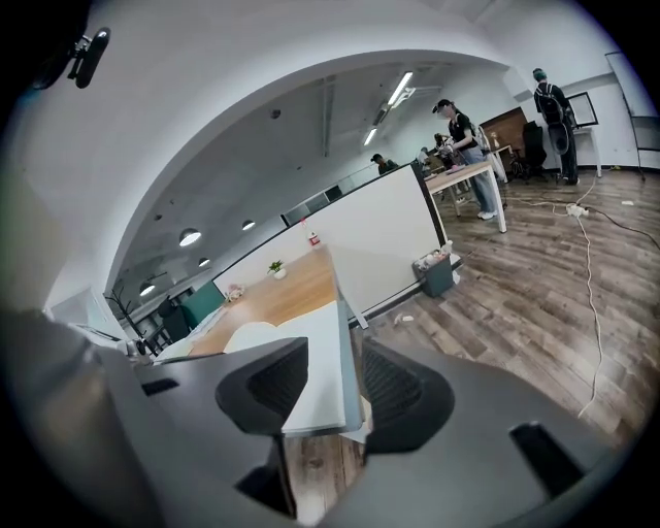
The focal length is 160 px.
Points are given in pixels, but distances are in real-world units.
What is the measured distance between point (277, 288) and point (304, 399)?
54.6 centimetres

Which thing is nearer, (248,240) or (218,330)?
(218,330)

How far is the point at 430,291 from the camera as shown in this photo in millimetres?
1056

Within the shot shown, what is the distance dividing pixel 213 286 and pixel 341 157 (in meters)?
5.51

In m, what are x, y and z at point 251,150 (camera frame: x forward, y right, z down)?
(2.995, -1.992, -2.656)

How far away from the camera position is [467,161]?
1.21 m

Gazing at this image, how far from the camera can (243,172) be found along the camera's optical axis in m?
3.58

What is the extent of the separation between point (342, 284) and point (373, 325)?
423 mm

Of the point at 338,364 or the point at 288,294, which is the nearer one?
the point at 338,364

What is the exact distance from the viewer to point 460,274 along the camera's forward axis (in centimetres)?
109.9

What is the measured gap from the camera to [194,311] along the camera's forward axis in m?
1.16

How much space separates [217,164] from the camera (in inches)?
105.58

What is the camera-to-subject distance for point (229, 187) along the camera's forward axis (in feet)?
12.11

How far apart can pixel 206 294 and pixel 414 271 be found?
1.76 m

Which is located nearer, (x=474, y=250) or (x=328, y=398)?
(x=328, y=398)

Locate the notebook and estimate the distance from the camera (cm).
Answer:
[317, 361], 17.5 cm

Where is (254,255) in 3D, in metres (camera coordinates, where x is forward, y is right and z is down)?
(1.031, -0.569, -0.045)

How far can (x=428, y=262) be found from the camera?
3.249ft
